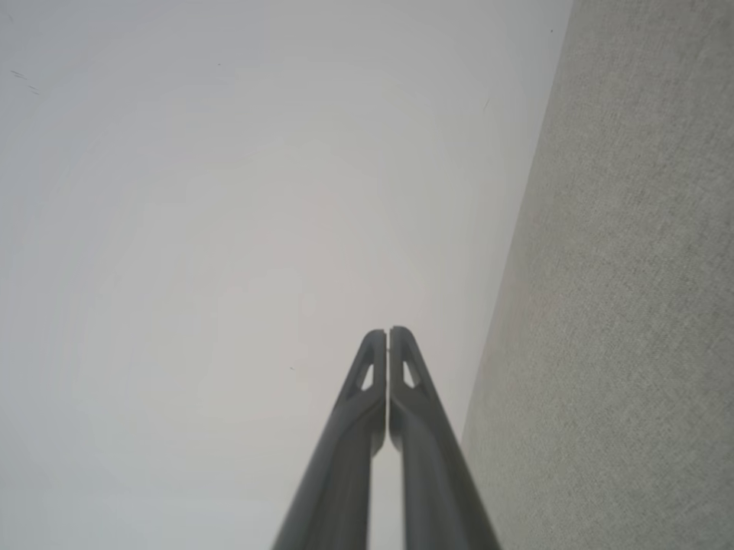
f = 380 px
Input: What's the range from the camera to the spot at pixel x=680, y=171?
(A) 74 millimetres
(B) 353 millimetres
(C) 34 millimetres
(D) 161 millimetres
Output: (D)
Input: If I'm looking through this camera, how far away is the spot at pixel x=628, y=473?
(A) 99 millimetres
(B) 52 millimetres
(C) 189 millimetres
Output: (C)
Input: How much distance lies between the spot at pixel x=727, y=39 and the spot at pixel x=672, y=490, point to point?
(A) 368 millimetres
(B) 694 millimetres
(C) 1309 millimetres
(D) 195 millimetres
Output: (D)
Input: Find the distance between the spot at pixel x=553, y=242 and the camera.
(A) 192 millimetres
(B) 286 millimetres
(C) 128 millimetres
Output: (B)
